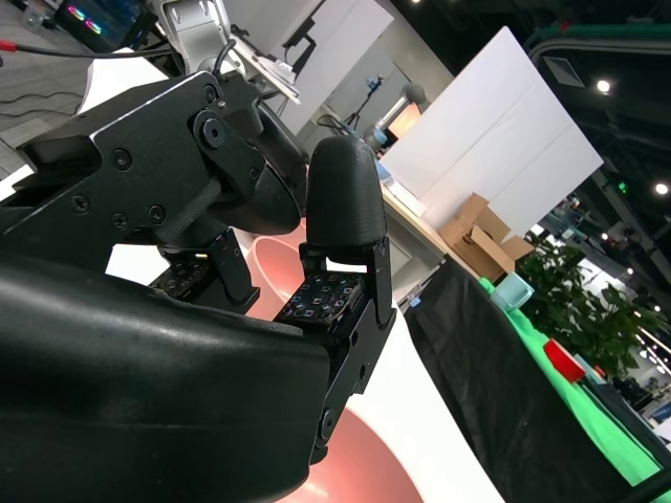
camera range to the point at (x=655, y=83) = 3.2 meters
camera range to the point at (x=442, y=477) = 0.4 meters
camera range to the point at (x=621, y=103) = 3.6 meters
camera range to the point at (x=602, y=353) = 3.1 meters
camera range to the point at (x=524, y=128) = 2.1 meters
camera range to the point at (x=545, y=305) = 3.4 meters
